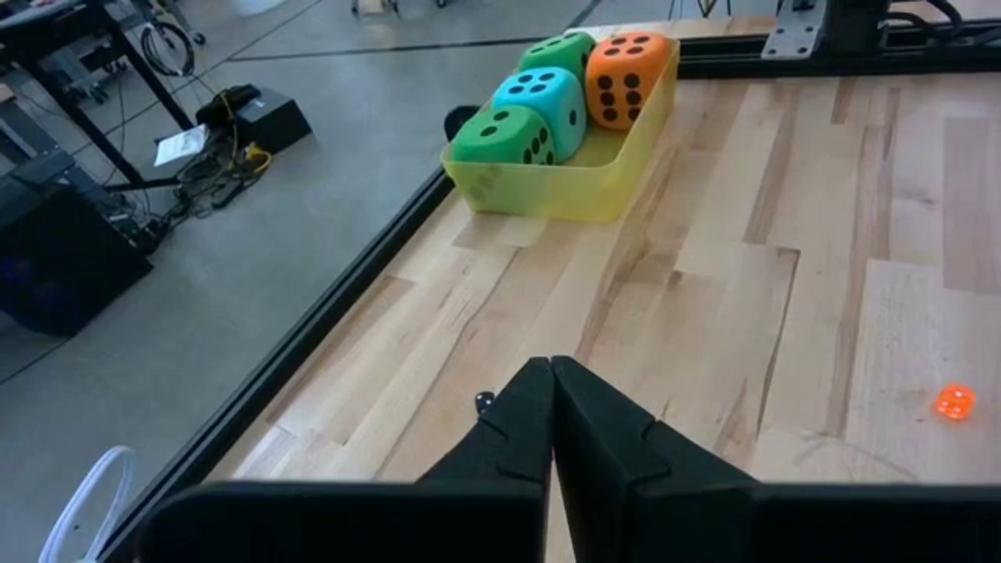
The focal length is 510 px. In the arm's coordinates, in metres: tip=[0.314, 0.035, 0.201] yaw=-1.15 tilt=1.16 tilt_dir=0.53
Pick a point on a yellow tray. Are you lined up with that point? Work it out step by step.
Yellow tray: at (579, 190)
Going straight down, the gripper lands: below the image
Offset right in the image ~ 0.014 m
Offset up in the image ~ 0.319 m
Image right, in the arm's axes = (cos(yaw), sin(yaw)) = (cos(-1.15), sin(-1.15)) = (0.408, -0.913)
Image up, in the arm's axes = (-sin(yaw), cos(yaw)) = (0.913, 0.408)
Move = offset right * image right + offset up * image up = 0.014 * (0.408, -0.913) + 0.319 * (0.913, 0.408) = (0.297, 0.117) m
New position = tip + move = (0.314, 0.035) + (0.297, 0.117) = (0.611, 0.152) m
Length of the move = sqrt(0.297**2 + 0.117**2) = 0.319 m
Lined up (within 0.02 m)? 0.319 >= 0.02, so no
